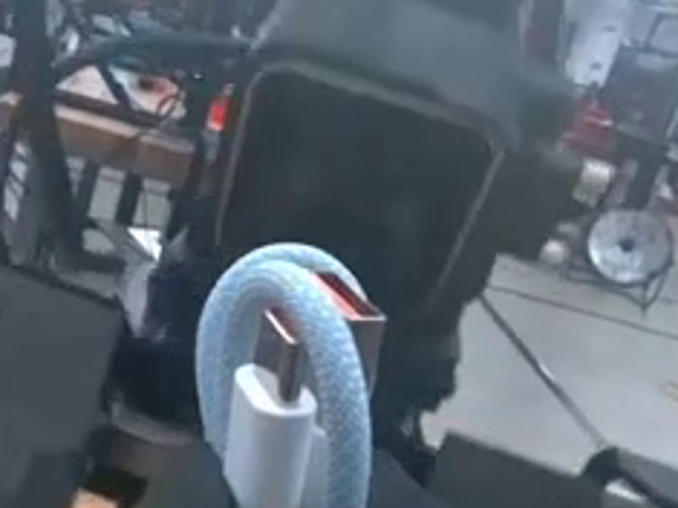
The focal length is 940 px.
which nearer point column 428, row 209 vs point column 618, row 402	Point column 428, row 209.
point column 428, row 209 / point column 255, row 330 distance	8cm.
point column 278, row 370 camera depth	9cm.
